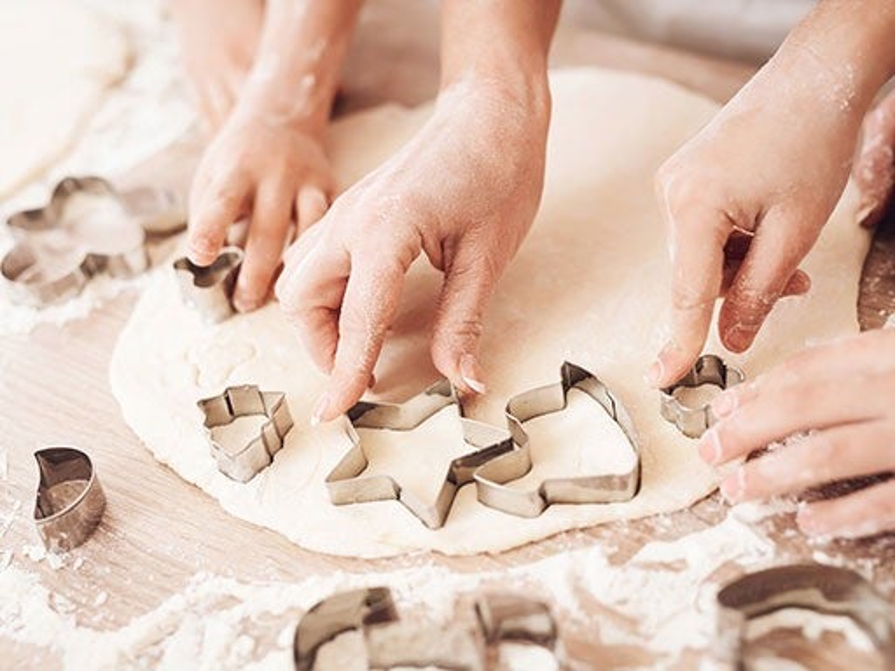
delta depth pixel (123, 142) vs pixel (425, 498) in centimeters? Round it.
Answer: around 25 cm
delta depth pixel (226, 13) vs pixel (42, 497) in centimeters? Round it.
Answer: around 21 cm
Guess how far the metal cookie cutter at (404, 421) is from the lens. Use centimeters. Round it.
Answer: around 70 cm
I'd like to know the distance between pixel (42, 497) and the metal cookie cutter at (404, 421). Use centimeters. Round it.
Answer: around 15 cm
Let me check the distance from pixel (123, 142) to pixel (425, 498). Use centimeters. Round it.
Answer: around 34 cm
